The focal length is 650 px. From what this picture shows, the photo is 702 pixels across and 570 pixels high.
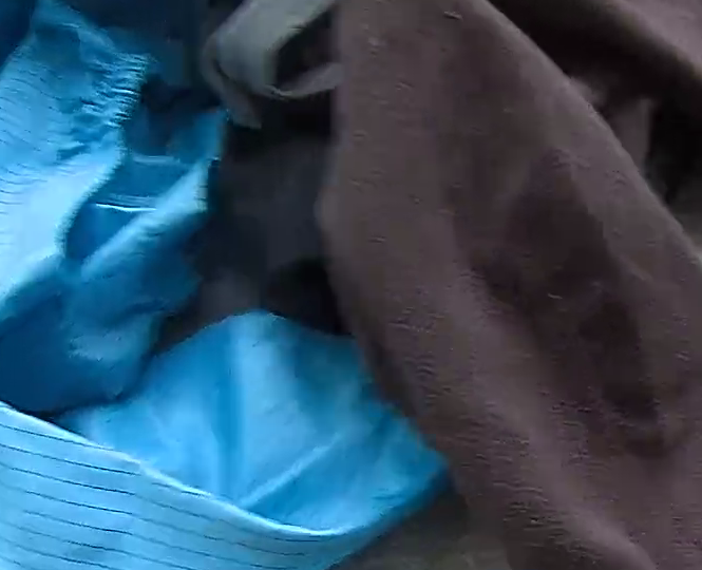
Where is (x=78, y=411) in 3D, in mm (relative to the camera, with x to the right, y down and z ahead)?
(-87, 34, 191)

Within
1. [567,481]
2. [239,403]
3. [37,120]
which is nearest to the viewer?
[567,481]

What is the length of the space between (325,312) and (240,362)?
0.028 metres

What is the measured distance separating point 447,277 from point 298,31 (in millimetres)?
91

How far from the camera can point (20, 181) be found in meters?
0.204

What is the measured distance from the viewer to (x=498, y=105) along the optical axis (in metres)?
0.141

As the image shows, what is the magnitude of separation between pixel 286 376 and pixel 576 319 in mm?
77

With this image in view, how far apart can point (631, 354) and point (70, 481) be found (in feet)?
0.465

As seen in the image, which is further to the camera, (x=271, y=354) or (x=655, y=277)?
(x=271, y=354)

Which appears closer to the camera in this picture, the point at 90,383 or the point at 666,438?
the point at 666,438

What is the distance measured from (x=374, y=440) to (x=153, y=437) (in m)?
0.066

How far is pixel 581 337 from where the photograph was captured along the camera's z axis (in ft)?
0.460

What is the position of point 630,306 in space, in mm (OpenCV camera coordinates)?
(63, 4, 138)

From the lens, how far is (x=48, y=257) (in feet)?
0.572

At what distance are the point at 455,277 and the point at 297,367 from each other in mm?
56

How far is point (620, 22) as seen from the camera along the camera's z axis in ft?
0.574

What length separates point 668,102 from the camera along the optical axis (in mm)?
191

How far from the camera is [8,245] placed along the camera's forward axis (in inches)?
7.07

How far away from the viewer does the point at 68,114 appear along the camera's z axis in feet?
0.761

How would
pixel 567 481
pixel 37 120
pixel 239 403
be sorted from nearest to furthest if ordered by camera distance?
1. pixel 567 481
2. pixel 239 403
3. pixel 37 120

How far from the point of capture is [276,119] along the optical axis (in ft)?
0.615

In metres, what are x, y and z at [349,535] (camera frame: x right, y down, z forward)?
(-0.002, 0.056, 0.141)

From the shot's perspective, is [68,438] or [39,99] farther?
[39,99]
